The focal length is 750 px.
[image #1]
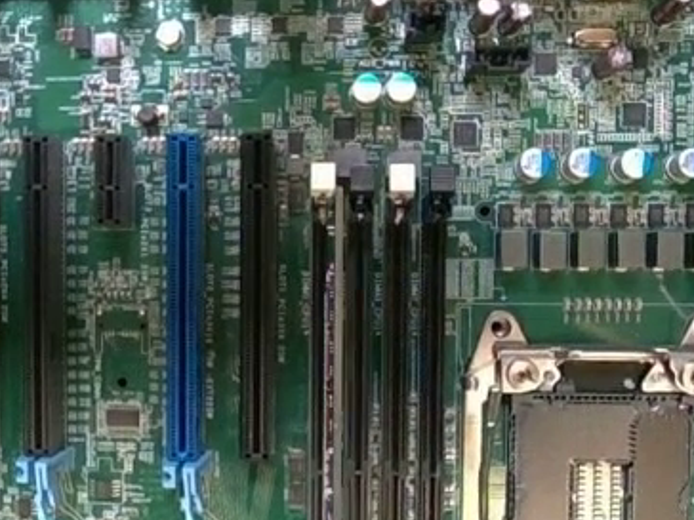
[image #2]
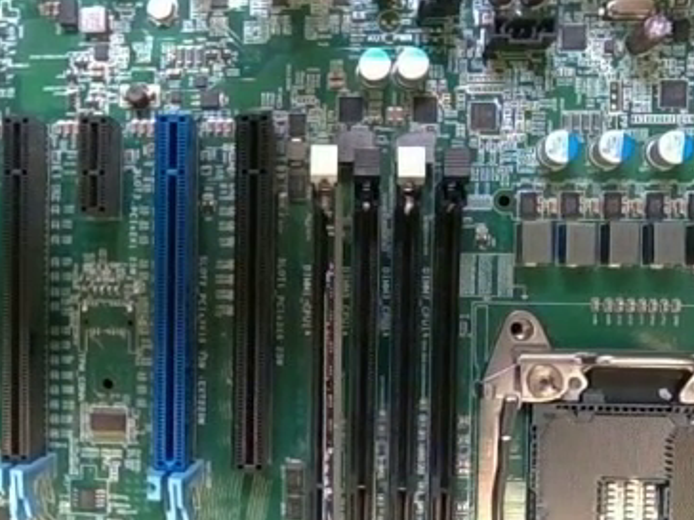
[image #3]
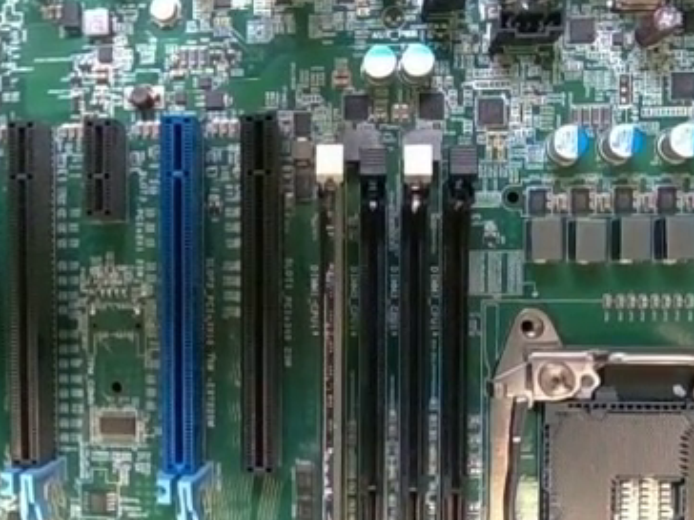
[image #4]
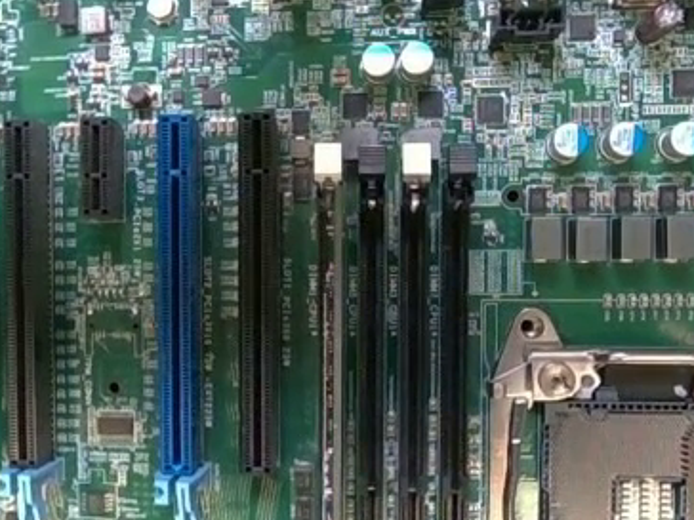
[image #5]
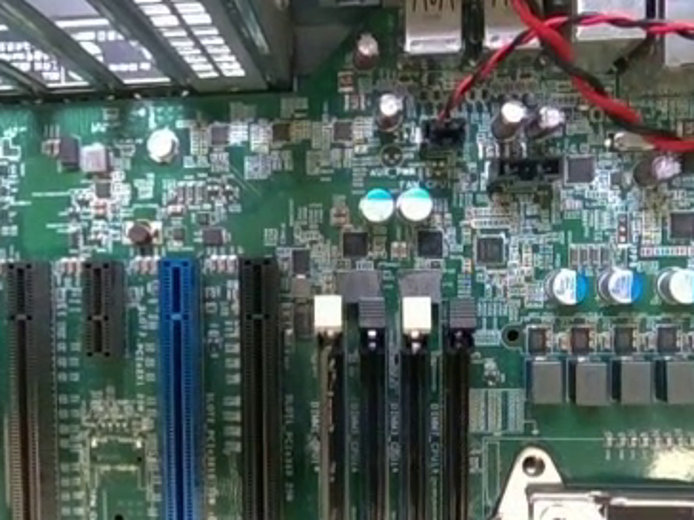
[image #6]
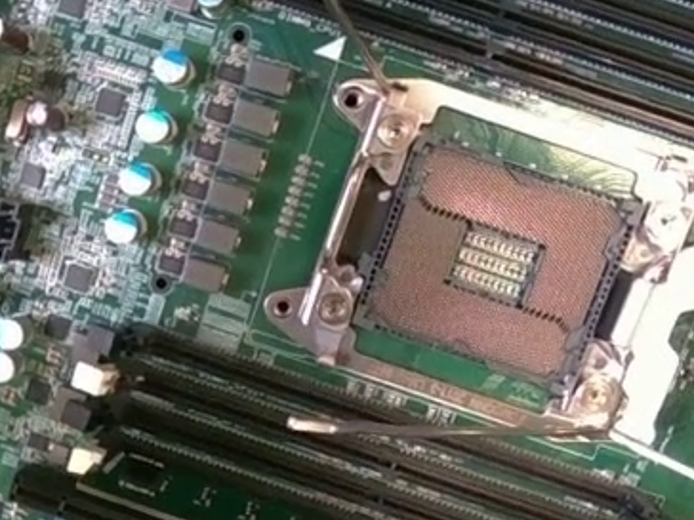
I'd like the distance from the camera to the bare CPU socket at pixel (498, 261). Approximately 19.7 centimetres.
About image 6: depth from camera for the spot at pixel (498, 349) Approximately 19.8 centimetres.
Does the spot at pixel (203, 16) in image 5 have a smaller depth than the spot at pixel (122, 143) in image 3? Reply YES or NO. YES.
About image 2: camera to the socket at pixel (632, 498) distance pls Approximately 19.3 centimetres.
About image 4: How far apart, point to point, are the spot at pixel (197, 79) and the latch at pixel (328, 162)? Approximately 4.7 centimetres.
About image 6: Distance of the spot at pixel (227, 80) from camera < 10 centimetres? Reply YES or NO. NO.
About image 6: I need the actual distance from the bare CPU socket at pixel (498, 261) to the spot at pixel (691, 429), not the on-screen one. Approximately 6.8 centimetres.
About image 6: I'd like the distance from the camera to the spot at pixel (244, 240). Approximately 19.5 centimetres.
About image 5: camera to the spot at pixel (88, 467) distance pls Approximately 19.4 centimetres.
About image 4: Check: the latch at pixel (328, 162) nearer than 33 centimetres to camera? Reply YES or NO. YES.
